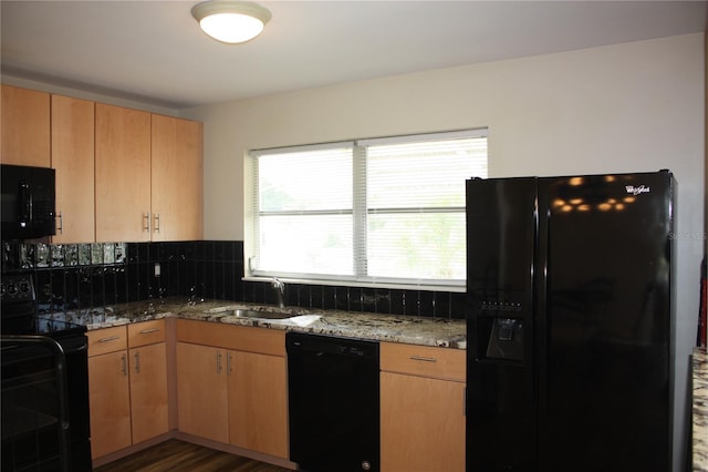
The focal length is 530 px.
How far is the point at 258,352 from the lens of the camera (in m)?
3.34

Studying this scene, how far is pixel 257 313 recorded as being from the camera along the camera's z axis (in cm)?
388

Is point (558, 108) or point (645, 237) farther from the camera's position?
point (558, 108)

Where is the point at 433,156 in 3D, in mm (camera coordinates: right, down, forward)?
(505, -505, 3404)

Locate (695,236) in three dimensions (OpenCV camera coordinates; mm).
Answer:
(1717, 3, 2684)

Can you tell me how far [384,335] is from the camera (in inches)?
115

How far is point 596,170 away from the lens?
113 inches

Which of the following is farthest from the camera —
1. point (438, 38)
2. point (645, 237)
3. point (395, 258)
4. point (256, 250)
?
point (256, 250)

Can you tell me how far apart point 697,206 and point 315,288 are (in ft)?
7.73

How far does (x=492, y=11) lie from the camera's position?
2375mm

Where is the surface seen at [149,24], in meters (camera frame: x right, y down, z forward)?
(-0.97, -1.00, 2.52)

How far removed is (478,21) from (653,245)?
1.27 metres

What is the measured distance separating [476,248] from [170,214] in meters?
2.50

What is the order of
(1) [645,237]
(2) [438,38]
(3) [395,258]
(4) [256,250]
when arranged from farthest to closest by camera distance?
(4) [256,250], (3) [395,258], (2) [438,38], (1) [645,237]

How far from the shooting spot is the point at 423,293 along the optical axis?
11.2ft

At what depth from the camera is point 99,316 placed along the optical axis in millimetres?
3432

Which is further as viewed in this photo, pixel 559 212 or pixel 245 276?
pixel 245 276

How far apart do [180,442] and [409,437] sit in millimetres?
1766

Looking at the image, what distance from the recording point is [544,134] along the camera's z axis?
9.86 feet

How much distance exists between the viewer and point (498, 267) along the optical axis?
99.6 inches

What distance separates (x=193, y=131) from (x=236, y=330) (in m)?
1.74

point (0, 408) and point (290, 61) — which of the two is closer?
point (0, 408)

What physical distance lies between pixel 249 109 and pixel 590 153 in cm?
246
